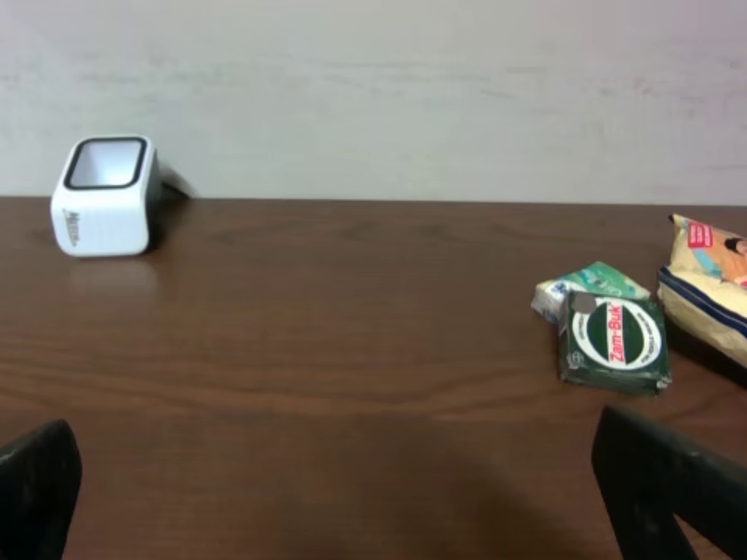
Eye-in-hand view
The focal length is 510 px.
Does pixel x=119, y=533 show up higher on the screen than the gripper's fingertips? no
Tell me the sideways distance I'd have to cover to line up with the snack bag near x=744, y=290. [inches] right by 10.4
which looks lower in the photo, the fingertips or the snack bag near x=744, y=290 the fingertips
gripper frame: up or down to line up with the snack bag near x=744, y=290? down
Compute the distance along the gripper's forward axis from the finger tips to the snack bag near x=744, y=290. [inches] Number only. 8.5
